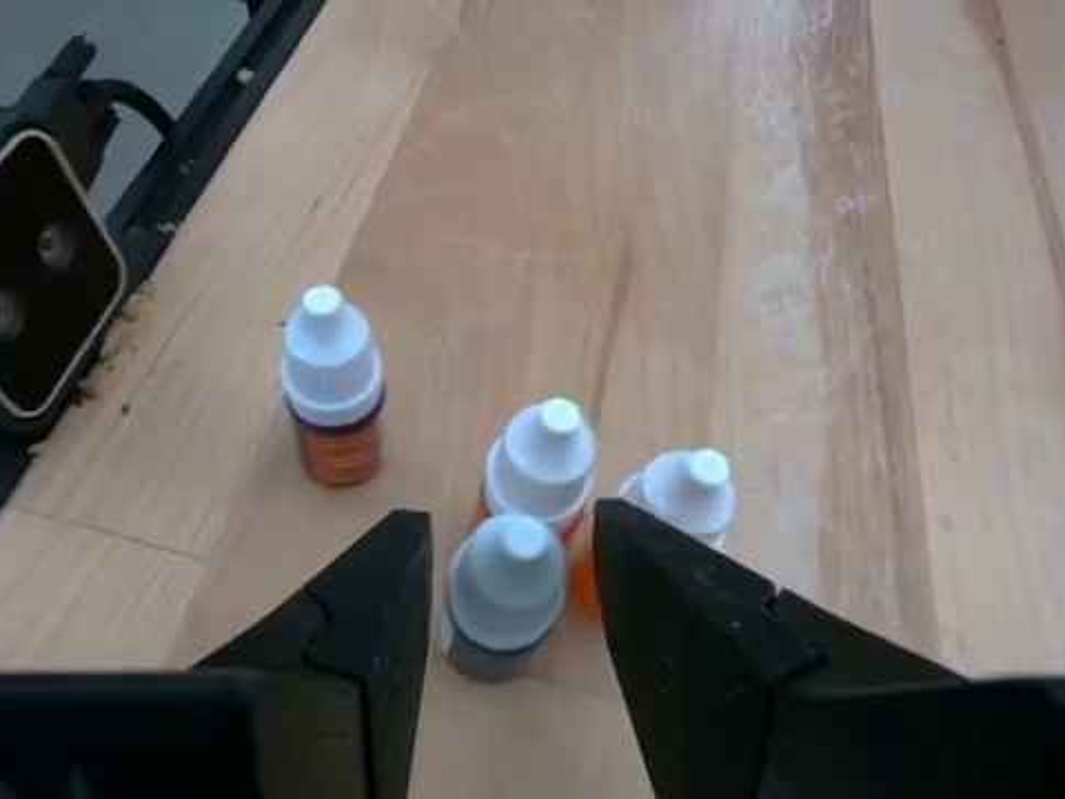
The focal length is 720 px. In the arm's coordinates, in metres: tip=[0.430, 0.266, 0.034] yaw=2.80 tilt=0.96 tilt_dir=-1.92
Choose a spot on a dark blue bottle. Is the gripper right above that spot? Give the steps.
Dark blue bottle: pixel (504, 589)
Going straight down, the gripper lands at: (514, 526)
Gap right in the image: about -0.002 m
Gap up in the image: about -0.011 m
Image right, in the arm's axes = (cos(yaw), sin(yaw)) = (cos(2.80), sin(2.80)) = (-0.942, 0.335)
Image up, in the arm's axes = (-sin(yaw), cos(yaw)) = (-0.335, -0.942)
Move = gap right * image right + gap up * image up = -0.002 * (-0.942, 0.335) + (-0.011) * (-0.335, -0.942) = (0.006, 0.010) m
Goal = tip + move = (0.430, 0.266) + (0.006, 0.010) = (0.436, 0.276) m
Distance to move = sqrt(0.006^2 + 0.010^2) = 0.012 m
Lined up (within 0.02 m)? 0.012 < 0.02, so yes
